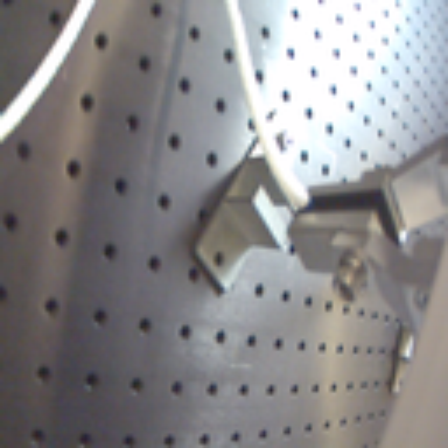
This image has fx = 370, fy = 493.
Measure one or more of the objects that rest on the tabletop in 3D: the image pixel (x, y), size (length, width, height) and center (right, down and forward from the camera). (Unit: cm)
metal bracket: [253, 211], [6.4, 4.7, 2.9], [2.1, 0.3, 21.1] cm

